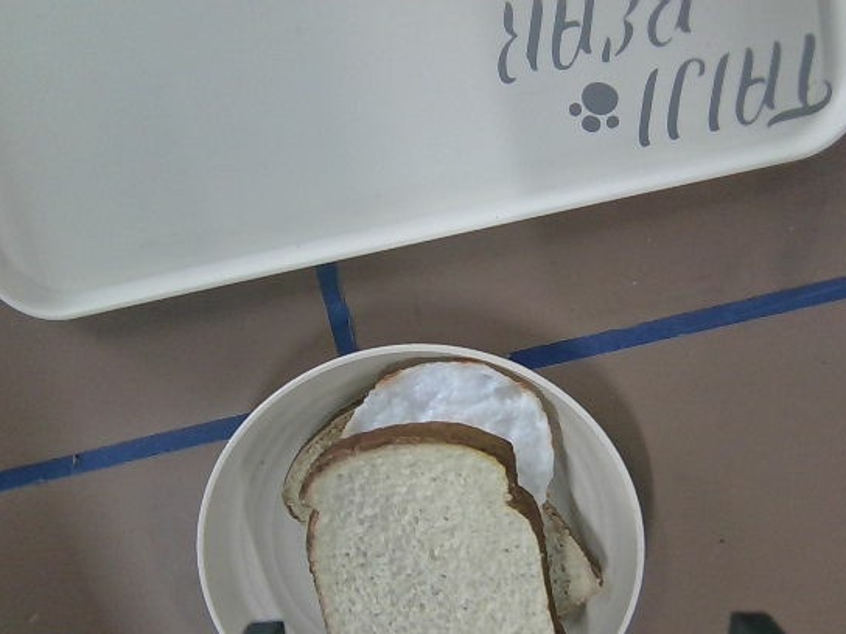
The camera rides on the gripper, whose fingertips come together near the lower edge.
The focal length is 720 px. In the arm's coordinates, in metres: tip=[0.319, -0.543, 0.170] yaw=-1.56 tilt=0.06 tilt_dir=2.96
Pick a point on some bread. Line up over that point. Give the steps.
Bread: at (426, 550)
Where the gripper would land: (484, 465)
Error right in the image ≈ -0.024 m
Error up in the image ≈ -0.042 m
Image right, in the arm's axes = (cos(yaw), sin(yaw)) = (cos(-1.56), sin(-1.56)) = (0.011, -1.000)
Image up, in the arm's axes = (-sin(yaw), cos(yaw)) = (1.000, 0.011)
Move = error right * image right + error up * image up = -0.024 * (0.011, -1.000) + (-0.042) * (1.000, 0.011) = (-0.042, 0.024) m
New position = tip + move = (0.319, -0.543) + (-0.042, 0.024) = (0.277, -0.519) m
Length of the move = sqrt((-0.042)^2 + 0.024^2) = 0.048 m
Lined up before moving (within 0.02 m)? 0.048 >= 0.02, so no
